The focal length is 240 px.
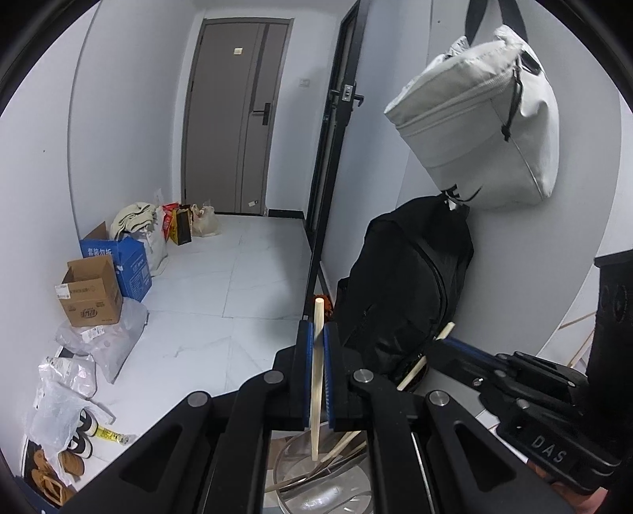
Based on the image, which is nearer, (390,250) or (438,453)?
(438,453)

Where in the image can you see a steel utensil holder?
[316, 486]

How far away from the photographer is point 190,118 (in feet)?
5.533

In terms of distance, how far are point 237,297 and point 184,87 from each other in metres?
1.925

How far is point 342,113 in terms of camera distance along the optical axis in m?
0.654

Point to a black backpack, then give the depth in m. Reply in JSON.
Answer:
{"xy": [408, 284], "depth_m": 0.348}

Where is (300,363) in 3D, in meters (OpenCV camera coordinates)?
(-0.005, 0.034, 0.083)

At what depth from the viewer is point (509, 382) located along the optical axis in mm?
82

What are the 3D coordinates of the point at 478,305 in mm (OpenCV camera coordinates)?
(274, 60, 342)

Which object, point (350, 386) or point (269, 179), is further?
point (269, 179)

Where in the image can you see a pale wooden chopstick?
(317, 379)

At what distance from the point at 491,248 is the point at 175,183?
240.8 cm

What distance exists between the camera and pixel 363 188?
90.5 centimetres

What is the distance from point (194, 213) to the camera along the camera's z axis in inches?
64.68

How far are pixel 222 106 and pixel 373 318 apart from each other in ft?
7.220

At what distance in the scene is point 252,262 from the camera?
1545 mm

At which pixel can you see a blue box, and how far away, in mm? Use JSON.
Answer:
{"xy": [127, 261], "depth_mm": 874}

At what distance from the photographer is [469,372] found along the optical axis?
0.334ft

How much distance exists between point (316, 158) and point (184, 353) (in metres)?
1.784

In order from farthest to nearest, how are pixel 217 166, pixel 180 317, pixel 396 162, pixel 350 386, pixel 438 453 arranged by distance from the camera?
pixel 217 166
pixel 180 317
pixel 396 162
pixel 350 386
pixel 438 453

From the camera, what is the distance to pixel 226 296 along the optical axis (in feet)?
3.990

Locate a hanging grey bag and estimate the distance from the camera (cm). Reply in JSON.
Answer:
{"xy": [482, 119], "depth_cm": 16.1}

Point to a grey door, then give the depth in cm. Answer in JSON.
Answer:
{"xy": [232, 114], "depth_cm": 174.9}
